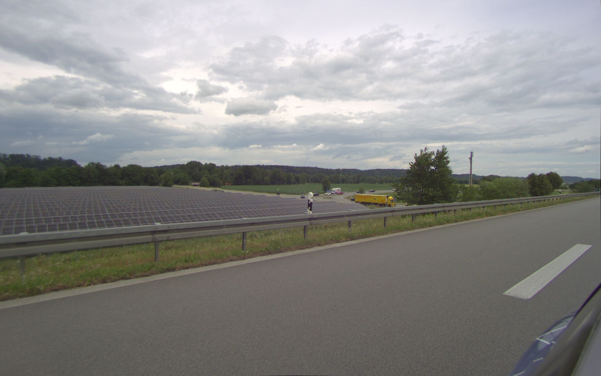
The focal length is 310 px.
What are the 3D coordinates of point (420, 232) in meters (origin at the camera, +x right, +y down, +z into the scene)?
(3.88, 1.45, 9.68)

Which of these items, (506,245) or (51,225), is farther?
(51,225)

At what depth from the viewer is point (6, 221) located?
47.5 metres

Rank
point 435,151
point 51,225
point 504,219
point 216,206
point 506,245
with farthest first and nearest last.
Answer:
point 216,206
point 51,225
point 435,151
point 504,219
point 506,245

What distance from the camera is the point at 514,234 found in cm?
946

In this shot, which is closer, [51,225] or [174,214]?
[51,225]

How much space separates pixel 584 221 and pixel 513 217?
8.23 feet

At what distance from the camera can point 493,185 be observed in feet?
123

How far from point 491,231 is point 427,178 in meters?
18.9

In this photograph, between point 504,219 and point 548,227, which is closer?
point 548,227

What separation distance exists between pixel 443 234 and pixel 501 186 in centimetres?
3408

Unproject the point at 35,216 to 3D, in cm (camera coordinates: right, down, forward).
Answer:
(-4733, 560, 5630)

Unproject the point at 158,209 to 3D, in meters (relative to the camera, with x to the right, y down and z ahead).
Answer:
(-27.91, 4.96, 62.88)

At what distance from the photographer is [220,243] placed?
4750cm

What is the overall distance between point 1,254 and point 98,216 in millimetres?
59738

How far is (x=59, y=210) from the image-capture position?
60.0 metres

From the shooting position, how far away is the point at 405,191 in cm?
2605

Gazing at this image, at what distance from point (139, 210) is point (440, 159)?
6181 centimetres

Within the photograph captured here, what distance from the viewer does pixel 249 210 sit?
65371mm

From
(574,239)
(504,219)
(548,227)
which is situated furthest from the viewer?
(504,219)

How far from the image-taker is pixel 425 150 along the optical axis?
28.8 m

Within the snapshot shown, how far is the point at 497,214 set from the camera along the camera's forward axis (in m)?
15.9

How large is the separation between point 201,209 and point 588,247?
219 feet
